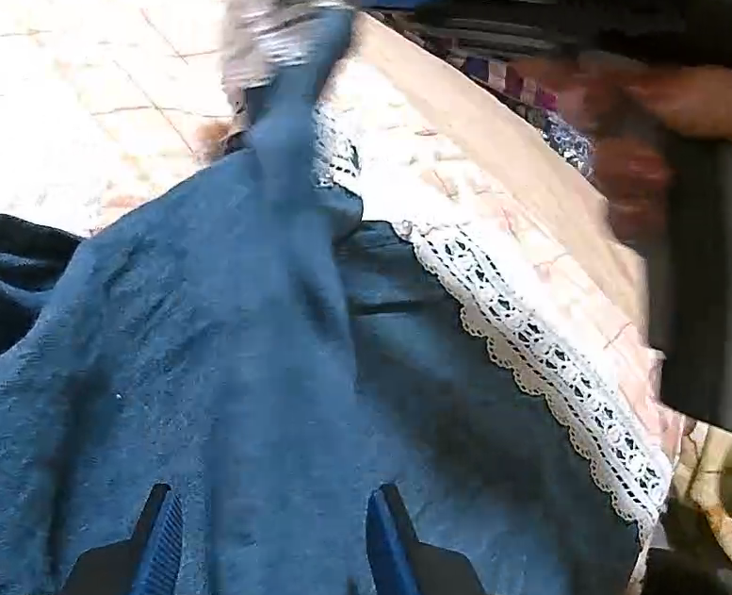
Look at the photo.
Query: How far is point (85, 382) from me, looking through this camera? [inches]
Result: 4
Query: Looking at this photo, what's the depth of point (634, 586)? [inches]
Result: 9
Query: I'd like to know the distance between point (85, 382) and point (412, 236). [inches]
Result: 8
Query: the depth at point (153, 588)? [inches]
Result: 3
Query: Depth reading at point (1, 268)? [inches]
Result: 4
